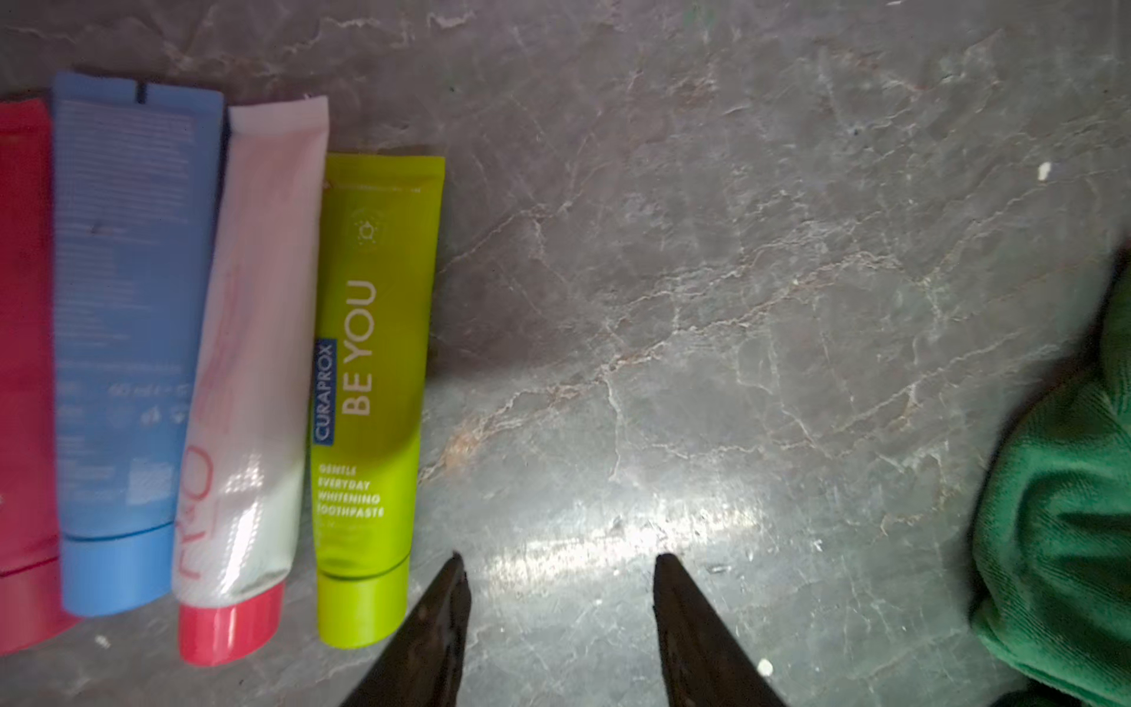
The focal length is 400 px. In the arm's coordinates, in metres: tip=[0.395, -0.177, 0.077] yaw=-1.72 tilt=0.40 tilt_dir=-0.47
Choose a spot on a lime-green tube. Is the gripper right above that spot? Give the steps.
Lime-green tube: pixel (383, 192)
Spot straight below the gripper: (541, 470)
Error right in the image ≈ -0.053 m
Error up in the image ≈ 0.095 m
Image right, in the arm's axes = (cos(yaw), sin(yaw)) = (cos(-1.72), sin(-1.72)) = (-0.149, -0.989)
Image up, in the arm's axes = (-sin(yaw), cos(yaw)) = (0.989, -0.149)
Move = error right × image right + error up × image up = -0.053 × (-0.149, -0.989) + 0.095 × (0.989, -0.149) = (0.102, 0.038) m
Target = tip + move = (0.395, -0.177) + (0.102, 0.038) = (0.497, -0.139) m
Length of the move = √(0.102² + 0.038²) = 0.109 m
Lined up (within 0.02 m)? 0.109 ≥ 0.02, so no
